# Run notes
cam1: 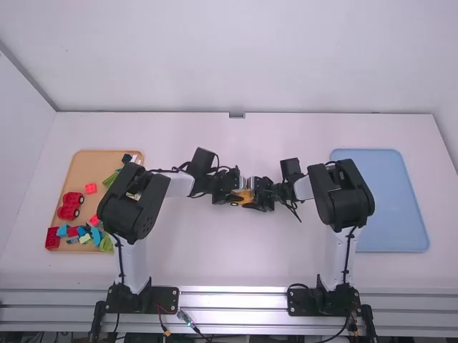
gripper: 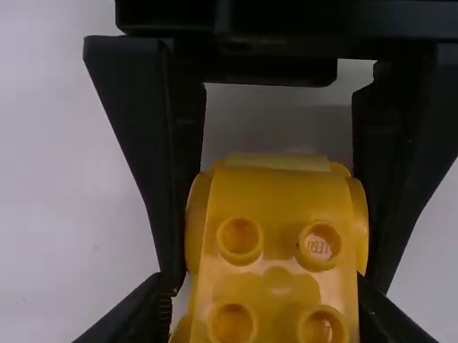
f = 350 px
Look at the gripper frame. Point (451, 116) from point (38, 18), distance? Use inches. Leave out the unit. 8.5
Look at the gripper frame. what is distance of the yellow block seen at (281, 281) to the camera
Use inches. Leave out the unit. 2.8
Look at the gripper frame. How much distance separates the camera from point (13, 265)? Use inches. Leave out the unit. 5.6
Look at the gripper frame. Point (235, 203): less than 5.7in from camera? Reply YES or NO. YES.
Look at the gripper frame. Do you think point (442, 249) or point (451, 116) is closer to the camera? point (451, 116)
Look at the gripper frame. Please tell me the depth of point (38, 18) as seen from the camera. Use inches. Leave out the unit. 8.0
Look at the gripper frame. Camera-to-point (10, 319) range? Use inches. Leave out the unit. 5.2
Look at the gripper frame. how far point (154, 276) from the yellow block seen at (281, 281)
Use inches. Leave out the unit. 1.3
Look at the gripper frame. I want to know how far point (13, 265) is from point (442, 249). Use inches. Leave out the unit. 6.4
